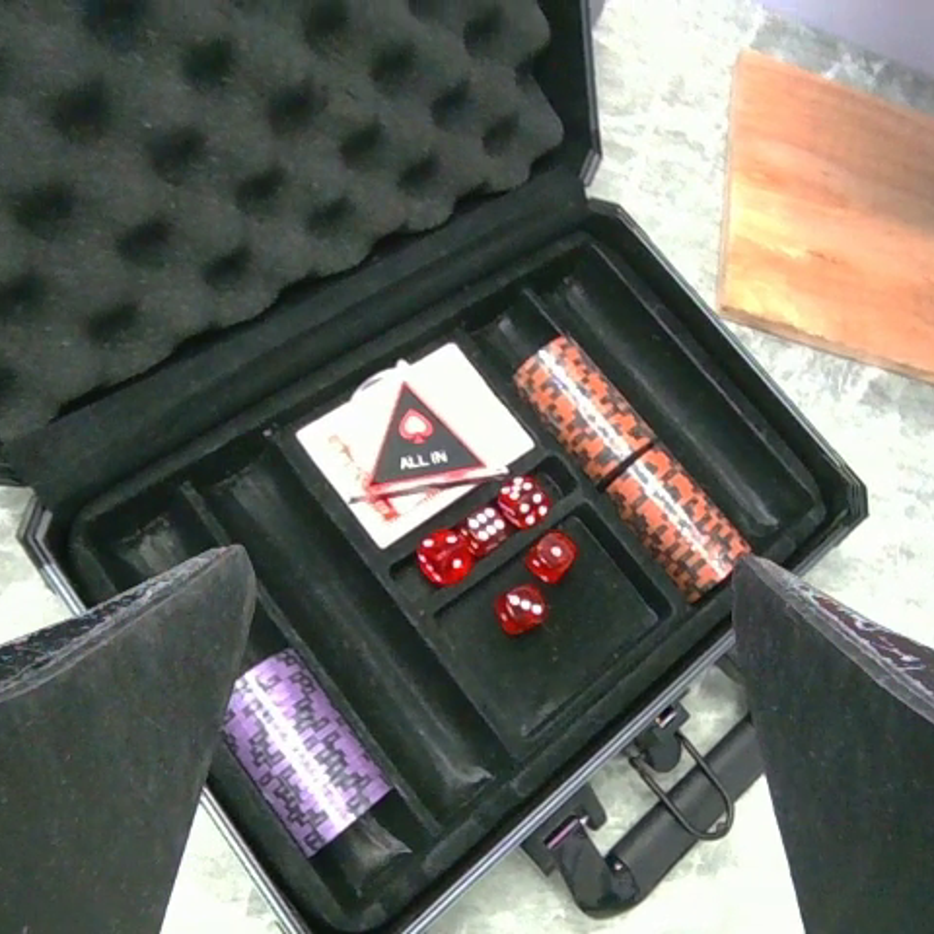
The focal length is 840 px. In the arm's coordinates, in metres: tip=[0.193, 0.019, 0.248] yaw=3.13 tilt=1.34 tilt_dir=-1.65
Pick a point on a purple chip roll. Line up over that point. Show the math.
Purple chip roll: pixel (298, 750)
Going straight down, the gripper lands at: (365, 731)
Offset right in the picture ≈ -0.025 m
Offset up in the picture ≈ -0.010 m
Picture right, in the arm's axes = (cos(yaw), sin(yaw)) = (cos(3.13), sin(3.13)) = (-1.000, 0.012)
Picture up, in the arm's axes = (-sin(yaw), cos(yaw)) = (-0.012, -1.000)
Move = offset right × picture right + offset up × picture up = -0.025 × (-1.000, 0.012) + (-0.010) × (-0.012, -1.000) = (0.025, 0.010) m
Target = tip + move = (0.193, 0.019) + (0.025, 0.010) = (0.218, 0.029) m
Length of the move = √(0.025² + 0.010²) = 0.027 m
Lined up before the move (within 0.02 m)? 0.027 ≥ 0.02, so no
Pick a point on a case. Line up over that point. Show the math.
Case: pixel (150, 213)
Going straight down, the gripper lands at: (365, 731)
Offset right in the picture ≈ -0.105 m
Offset up in the picture ≈ 0.174 m
Picture right, in the arm's axes = (cos(yaw), sin(yaw)) = (cos(3.13), sin(3.13)) = (-1.000, 0.012)
Picture up, in the arm's axes = (-sin(yaw), cos(yaw)) = (-0.012, -1.000)
Move = offset right × picture right + offset up × picture up = -0.105 × (-1.000, 0.012) + 0.174 × (-0.012, -1.000) = (0.103, -0.175) m
Target = tip + move = (0.193, 0.019) + (0.103, -0.175) = (0.296, -0.156) m
Length of the move = √(0.103² + (-0.175)²) = 0.203 m
Lined up before the move (within 0.02 m)? 0.203 ≥ 0.02, so no
